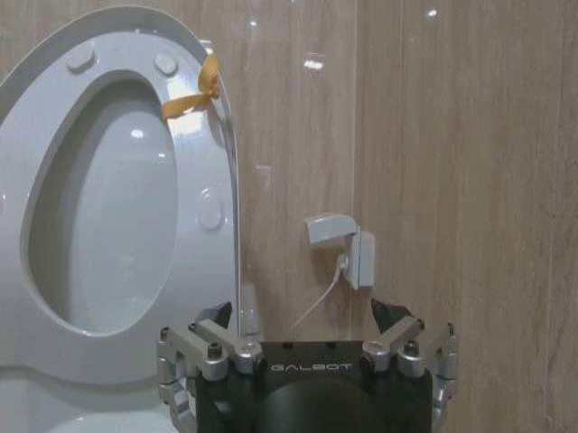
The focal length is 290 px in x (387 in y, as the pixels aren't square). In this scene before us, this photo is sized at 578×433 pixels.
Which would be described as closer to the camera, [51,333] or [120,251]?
[51,333]

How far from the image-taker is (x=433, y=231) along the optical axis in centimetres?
46.6

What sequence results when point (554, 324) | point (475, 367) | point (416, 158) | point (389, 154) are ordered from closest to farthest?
1. point (554, 324)
2. point (475, 367)
3. point (416, 158)
4. point (389, 154)

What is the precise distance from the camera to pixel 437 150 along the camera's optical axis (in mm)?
460

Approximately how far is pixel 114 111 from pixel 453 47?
0.534m

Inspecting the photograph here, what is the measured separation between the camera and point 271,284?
2.352 ft

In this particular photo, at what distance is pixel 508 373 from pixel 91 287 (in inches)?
22.13

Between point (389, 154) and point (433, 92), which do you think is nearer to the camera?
point (433, 92)

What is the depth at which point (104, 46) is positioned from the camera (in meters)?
0.467

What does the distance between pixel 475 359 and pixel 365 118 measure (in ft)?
1.681

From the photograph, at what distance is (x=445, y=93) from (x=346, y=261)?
1.156 ft

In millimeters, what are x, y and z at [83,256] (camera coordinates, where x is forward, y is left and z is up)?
(451, 325, -42)

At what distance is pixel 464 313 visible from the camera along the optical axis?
0.392 m

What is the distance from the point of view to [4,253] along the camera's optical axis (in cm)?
37.0

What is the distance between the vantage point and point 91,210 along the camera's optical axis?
46.1 cm

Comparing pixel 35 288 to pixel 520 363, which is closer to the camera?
pixel 520 363

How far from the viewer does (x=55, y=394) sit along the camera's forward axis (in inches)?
15.99

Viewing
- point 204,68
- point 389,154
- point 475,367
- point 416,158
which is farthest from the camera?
point 389,154

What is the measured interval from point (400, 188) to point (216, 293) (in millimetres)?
390

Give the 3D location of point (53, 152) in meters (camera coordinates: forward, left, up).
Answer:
(0.425, 0.350, 0.074)

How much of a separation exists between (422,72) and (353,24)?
0.331m

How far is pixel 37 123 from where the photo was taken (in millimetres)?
427

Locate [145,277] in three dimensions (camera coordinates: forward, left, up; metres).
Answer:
(0.457, 0.230, -0.067)
